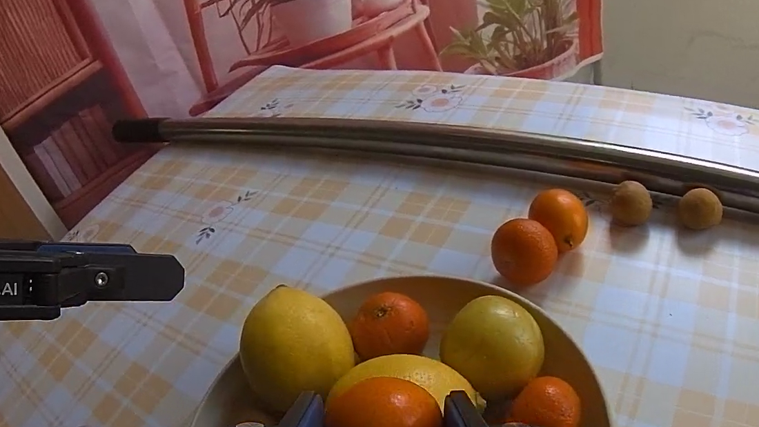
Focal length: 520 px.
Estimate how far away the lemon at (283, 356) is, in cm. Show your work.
Actual size ≈ 5.5 cm
Edge pixels: (251, 389), (332, 308)
Size in the image = √((332 - 251)² + (389 - 308)²) = 115 px
Distance from the camera = focal length · actual size / size in the image = 520 · 5.5 / 115 = 24.9 cm
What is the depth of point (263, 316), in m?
0.239
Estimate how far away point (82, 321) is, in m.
0.369
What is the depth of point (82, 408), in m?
0.302
